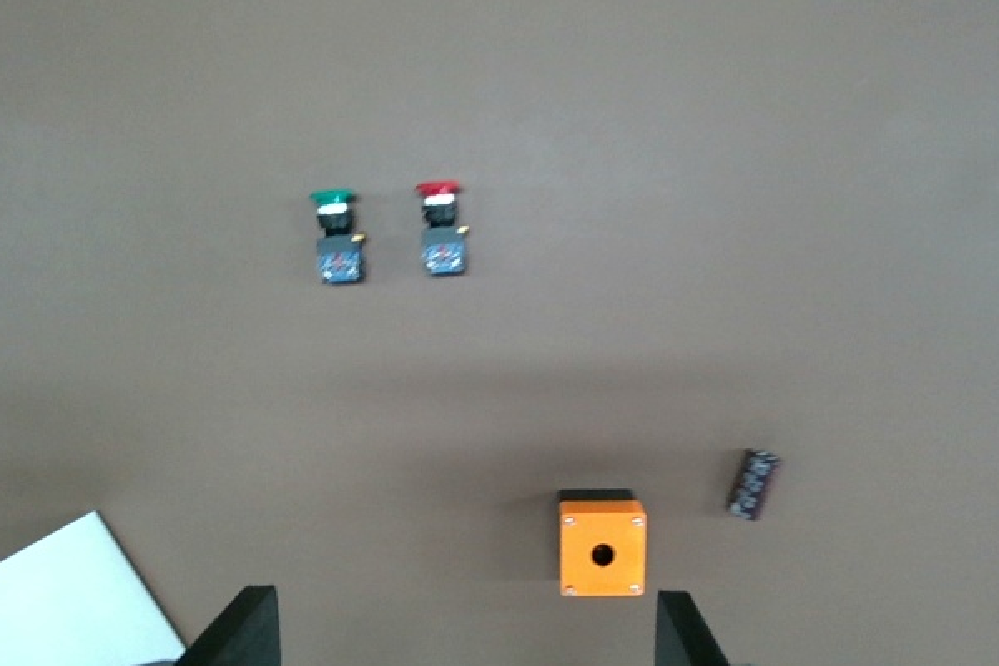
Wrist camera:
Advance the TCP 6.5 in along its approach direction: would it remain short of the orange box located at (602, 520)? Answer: Yes.
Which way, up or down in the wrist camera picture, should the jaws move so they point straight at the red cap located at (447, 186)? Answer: Up.
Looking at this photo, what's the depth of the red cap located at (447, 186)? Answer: Approximately 21.5 in.
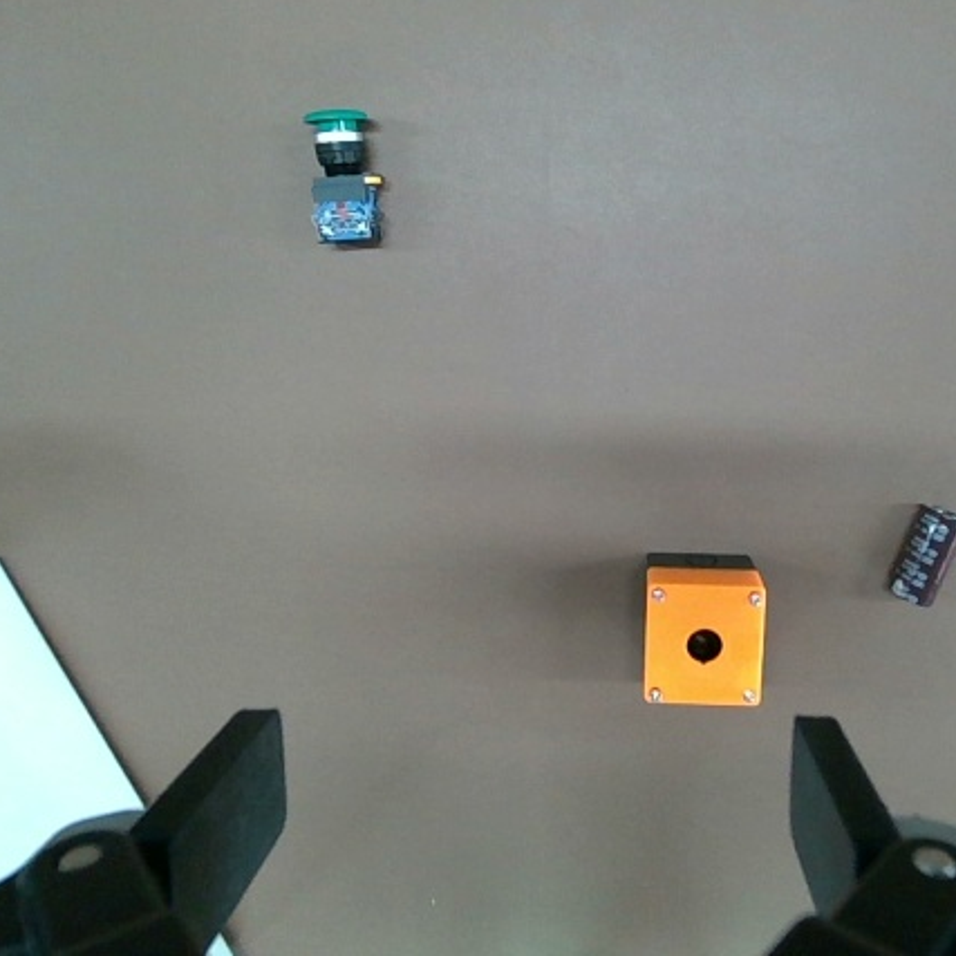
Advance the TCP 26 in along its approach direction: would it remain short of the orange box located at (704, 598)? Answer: No.
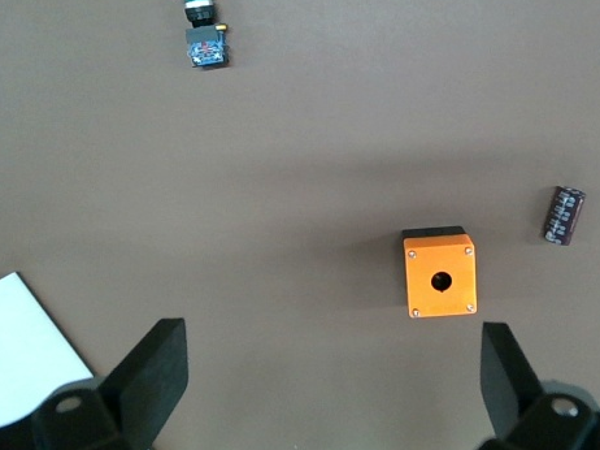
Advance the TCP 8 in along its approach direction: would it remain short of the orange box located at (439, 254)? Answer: Yes.
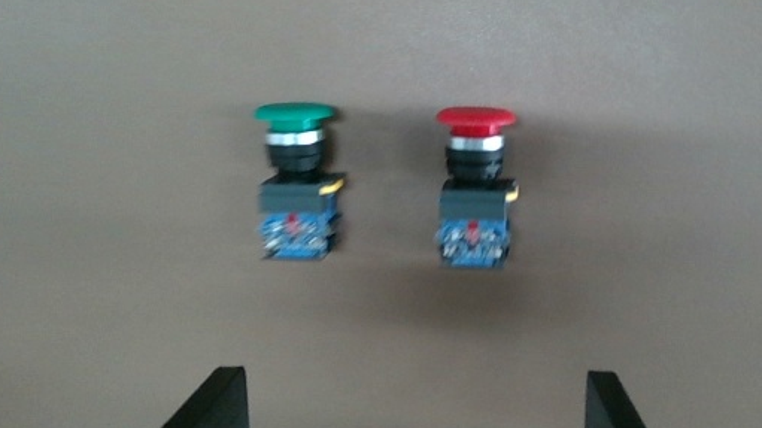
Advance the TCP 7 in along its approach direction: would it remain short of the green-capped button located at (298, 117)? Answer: No.
